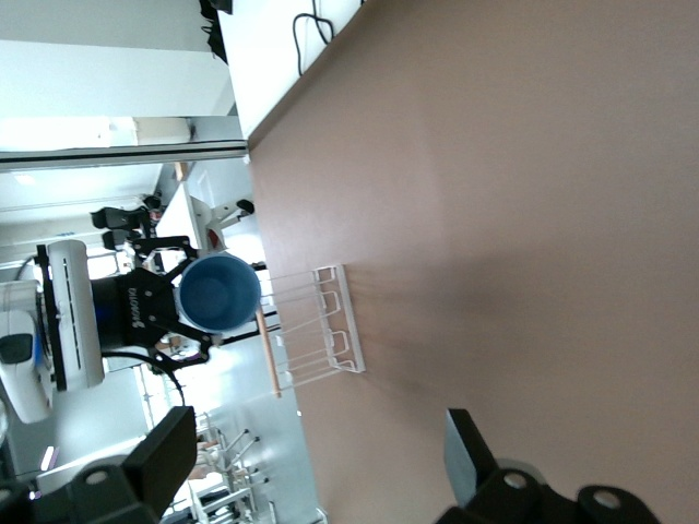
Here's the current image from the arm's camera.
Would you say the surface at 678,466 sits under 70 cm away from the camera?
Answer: yes
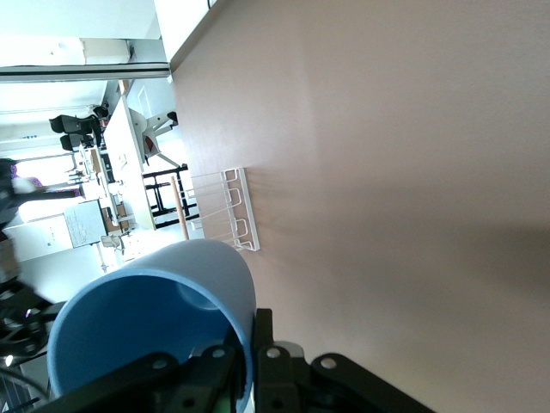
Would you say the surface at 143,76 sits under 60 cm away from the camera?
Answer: no
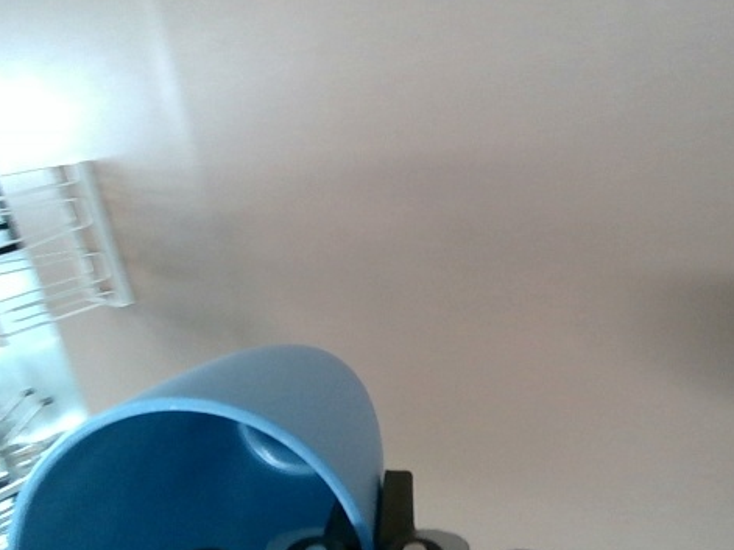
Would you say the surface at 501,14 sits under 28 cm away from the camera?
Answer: no
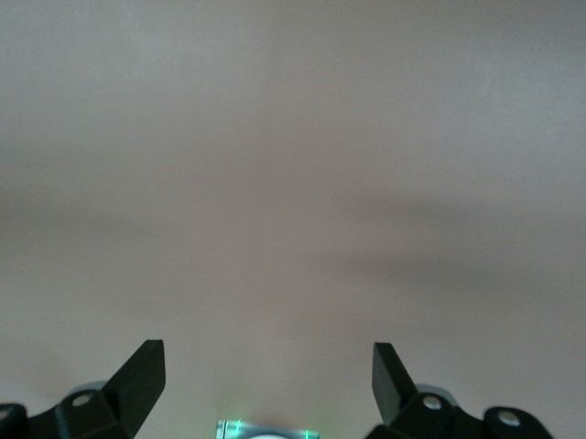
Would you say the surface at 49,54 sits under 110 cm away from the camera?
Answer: yes
